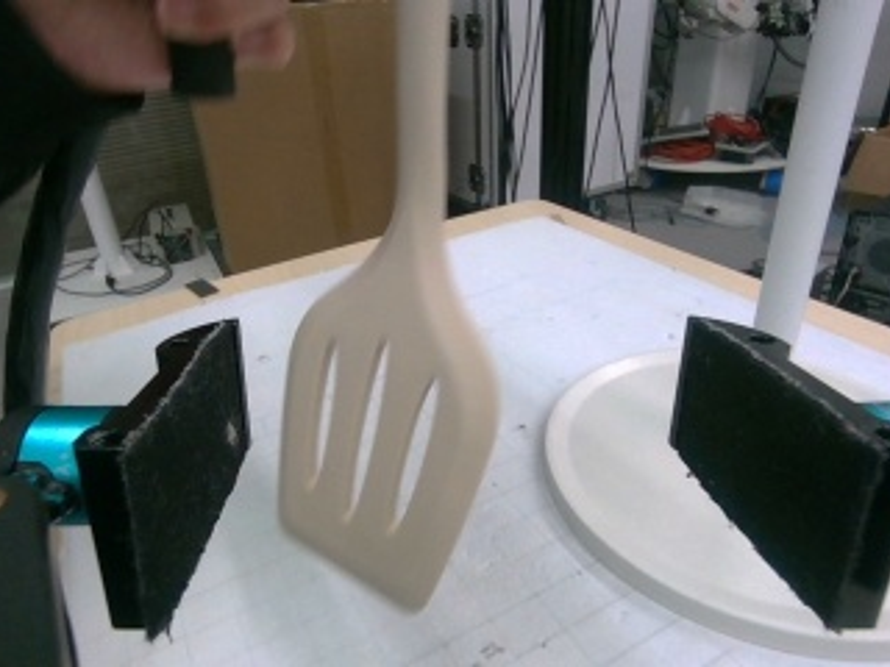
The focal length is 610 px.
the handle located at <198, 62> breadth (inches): 0.9
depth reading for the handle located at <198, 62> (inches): 8.8
